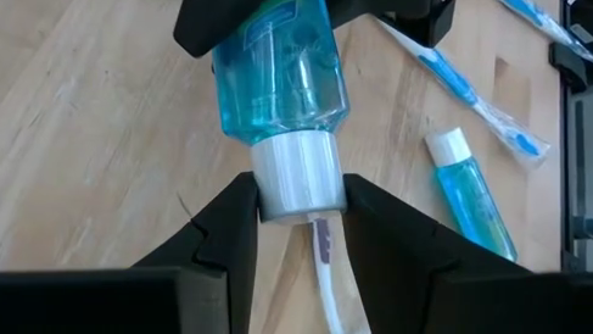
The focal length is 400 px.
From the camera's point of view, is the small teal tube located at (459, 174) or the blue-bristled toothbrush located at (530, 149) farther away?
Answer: My answer is the blue-bristled toothbrush.
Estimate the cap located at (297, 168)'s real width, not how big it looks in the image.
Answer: Best guess: 2.0 cm.
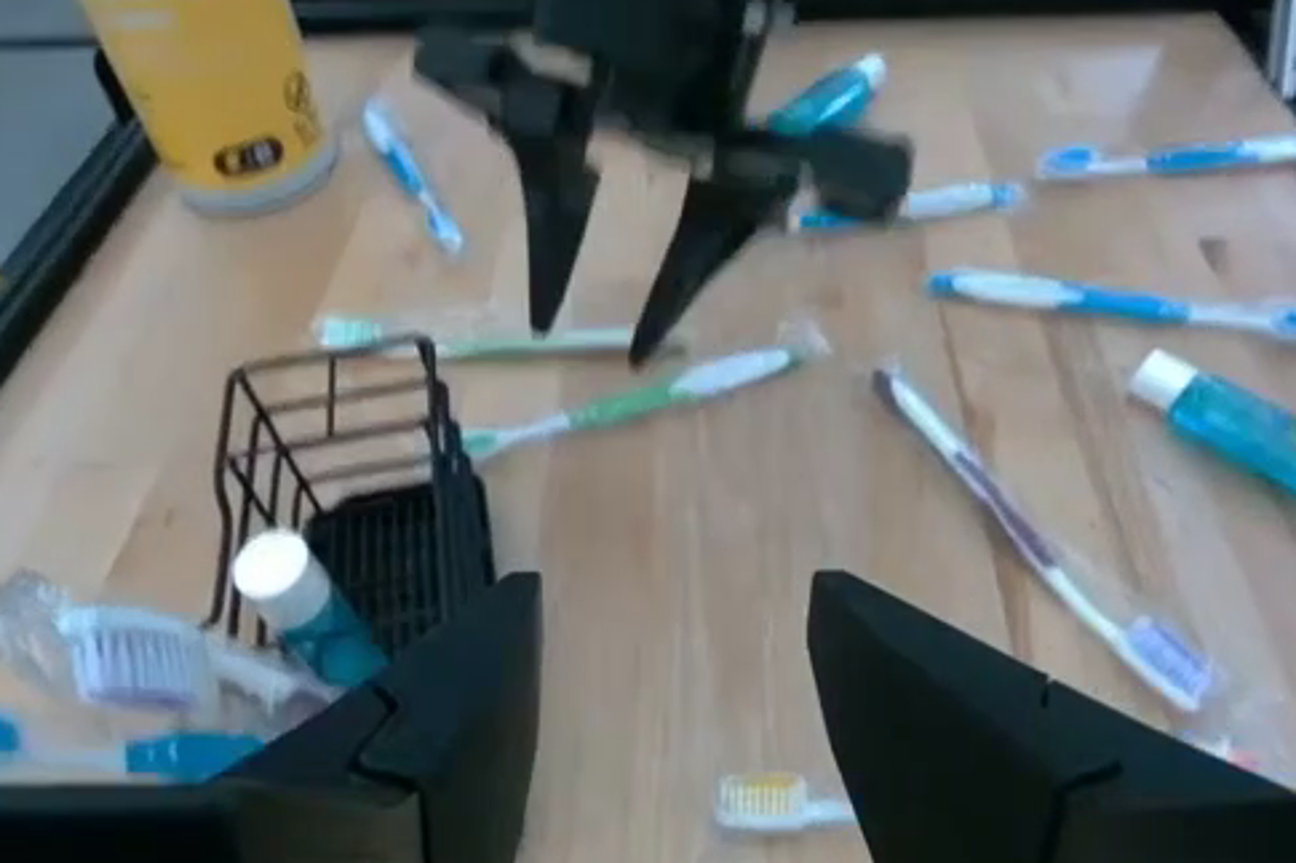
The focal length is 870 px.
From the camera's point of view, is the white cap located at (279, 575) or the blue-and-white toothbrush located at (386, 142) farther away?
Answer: My answer is the blue-and-white toothbrush.
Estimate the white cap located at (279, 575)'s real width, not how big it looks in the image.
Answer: Best guess: 2.0 cm.
